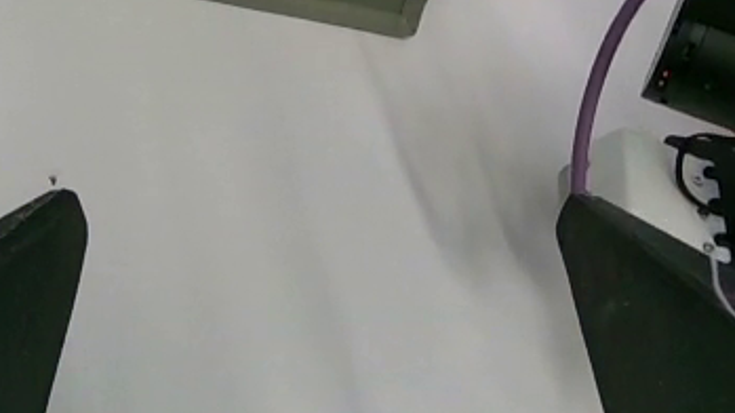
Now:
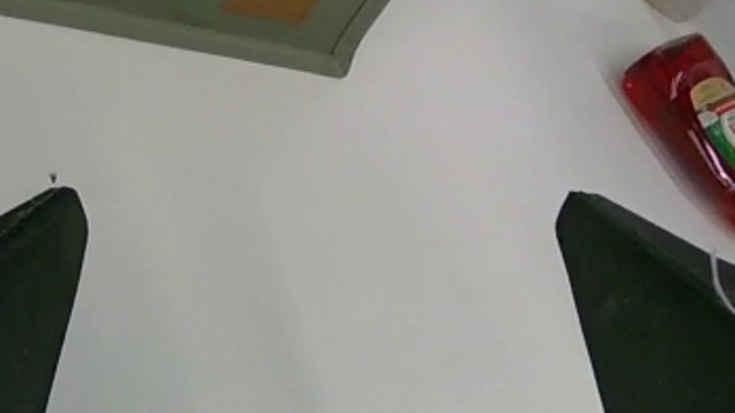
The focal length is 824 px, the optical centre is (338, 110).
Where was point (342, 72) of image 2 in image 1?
[410, 31]
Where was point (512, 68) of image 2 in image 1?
[583, 37]
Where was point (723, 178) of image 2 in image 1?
out of view
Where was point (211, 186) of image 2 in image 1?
[280, 139]
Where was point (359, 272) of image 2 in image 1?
[421, 227]
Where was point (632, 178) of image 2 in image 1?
hidden
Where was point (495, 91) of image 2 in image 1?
[565, 59]
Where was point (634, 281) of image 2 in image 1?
on the gripper
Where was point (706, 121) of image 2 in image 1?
out of view
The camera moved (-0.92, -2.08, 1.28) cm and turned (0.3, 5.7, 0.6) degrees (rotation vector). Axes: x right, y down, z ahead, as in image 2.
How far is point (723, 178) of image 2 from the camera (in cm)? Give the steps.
Match in image 1: out of view, so can't triangulate
Depth: about 57.4 cm
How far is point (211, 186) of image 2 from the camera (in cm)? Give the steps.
Match in image 1: (280, 139)
Lens distortion: small
Corrected for the turn = (280, 139) rotated by (-0.3, -5.7, -0.6) degrees = (197, 145)
Shift in y = 145 - 186 = -41 px
Pixels from centre = 145 - 110 = 35 px
Depth = (focal length * move down - pixels from centre * move ahead) / shift = (824 * (-2.08) - 35 * 1.28) / (-41) = (-1713.92 - 44.8) / (-41) = -1758.72 / (-41) = 42.9 cm
